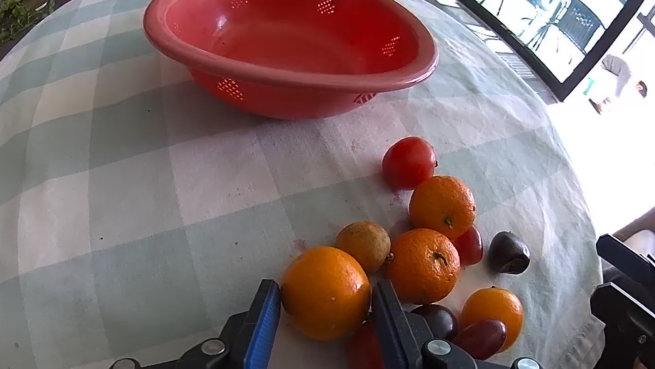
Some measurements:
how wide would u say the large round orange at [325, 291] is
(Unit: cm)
3.5 cm
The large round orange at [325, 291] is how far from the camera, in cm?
That's 11.0 cm.
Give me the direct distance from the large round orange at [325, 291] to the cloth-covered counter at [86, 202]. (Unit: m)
Just about 0.138 m.
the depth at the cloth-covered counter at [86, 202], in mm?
The camera is 131 mm from the cloth-covered counter at [86, 202].
